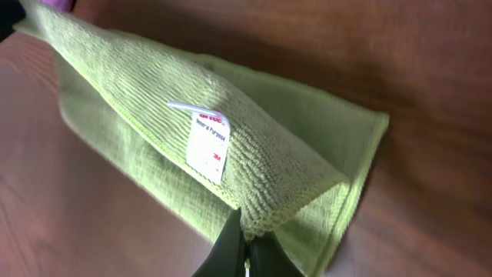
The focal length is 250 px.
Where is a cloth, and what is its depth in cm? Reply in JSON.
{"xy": [300, 129], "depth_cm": 15.3}
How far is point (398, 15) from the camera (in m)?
0.131
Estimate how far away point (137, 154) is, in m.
0.231
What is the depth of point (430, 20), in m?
0.124
